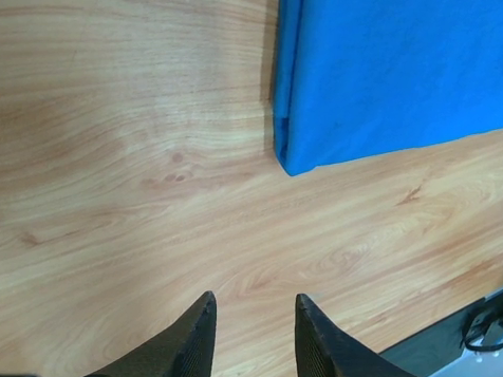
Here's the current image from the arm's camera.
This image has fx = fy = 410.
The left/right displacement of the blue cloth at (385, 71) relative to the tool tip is 67 mm to the right.
